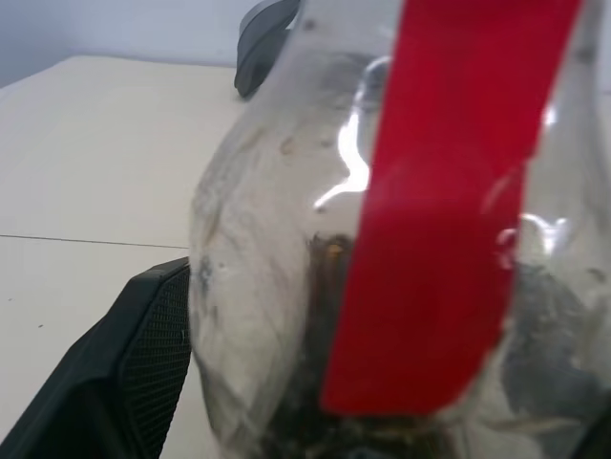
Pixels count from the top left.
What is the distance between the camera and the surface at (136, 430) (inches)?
2.5 inches
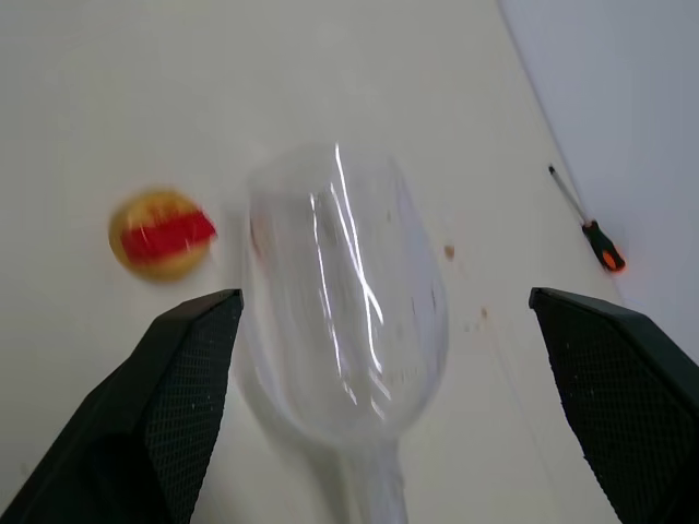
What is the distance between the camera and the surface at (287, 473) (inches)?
6.6 inches
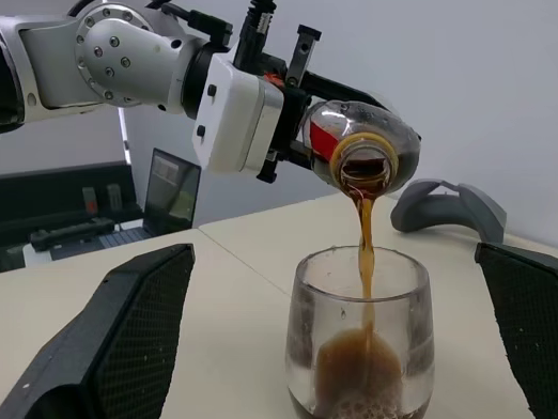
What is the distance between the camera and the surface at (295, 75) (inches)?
8.8 inches
